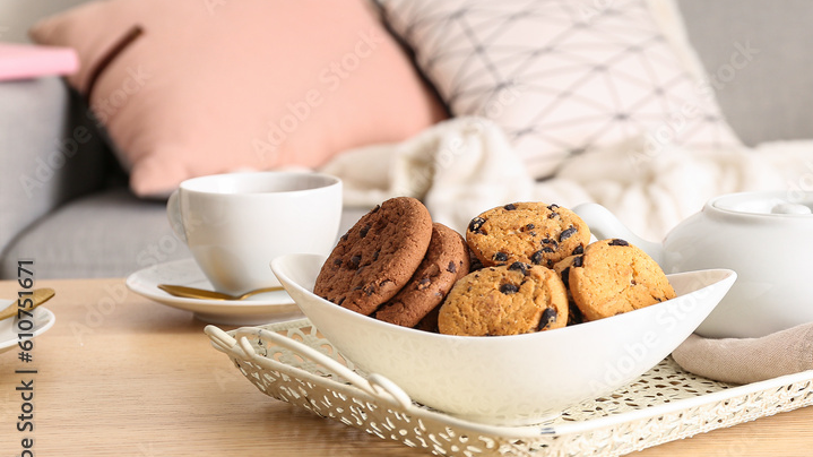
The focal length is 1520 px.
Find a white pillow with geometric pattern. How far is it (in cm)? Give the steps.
Location: (558, 63)
Edges: (378, 2), (734, 135)
Apparent size = √((734 - 378)² + (135 - 2)²) = 380 px
Real size ≈ 47.2 cm
Depth = focal length × real size / apparent size = 1520 × 47.2 / 380 = 188.8 cm
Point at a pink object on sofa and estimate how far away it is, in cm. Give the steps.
Location: (242, 69)
Edges: (35, 39), (412, 69)
Apparent size = √((412 - 35)² + (69 - 39)²) = 378 px
Real size ≈ 44.8 cm
Depth = focal length × real size / apparent size = 1520 × 44.8 / 378 = 180.1 cm
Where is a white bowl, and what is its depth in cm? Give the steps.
Location: (509, 359)
Edges: (322, 335), (689, 335)
Apparent size = 689 - 322 = 367 px
Real size ≈ 18.7 cm
Depth = focal length × real size / apparent size = 1520 × 18.7 / 367 = 77.4 cm
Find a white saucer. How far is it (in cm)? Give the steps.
Location: (209, 308)
Edges: (130, 276), (297, 317)
Apparent size = √((297 - 130)² + (317 - 276)²) = 172 px
Real size ≈ 11.5 cm
Depth = focal length × real size / apparent size = 1520 × 11.5 / 172 = 101.6 cm
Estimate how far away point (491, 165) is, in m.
1.585
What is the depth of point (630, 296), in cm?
79.1
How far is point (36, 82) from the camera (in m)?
1.703
